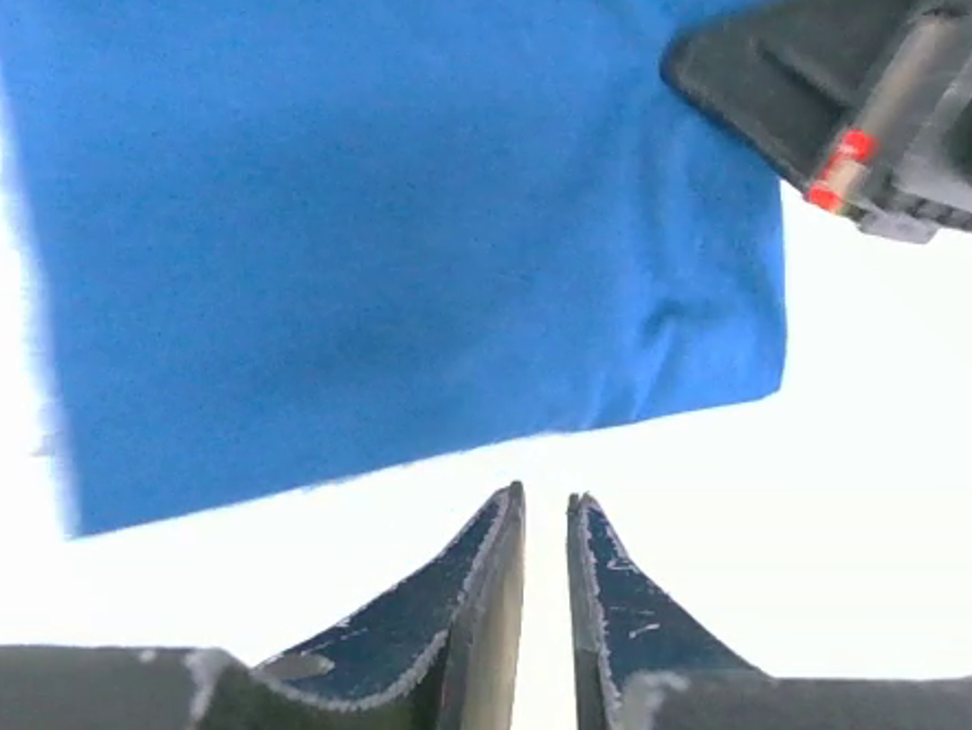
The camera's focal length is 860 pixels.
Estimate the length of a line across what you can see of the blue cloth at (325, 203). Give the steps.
Physical size ≈ 24.1 cm
Edges: (27, 203), (777, 203)
Size in pixels = 777 - 27 = 750 px
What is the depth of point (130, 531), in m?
0.24
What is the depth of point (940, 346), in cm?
42.8
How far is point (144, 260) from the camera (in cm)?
21.9
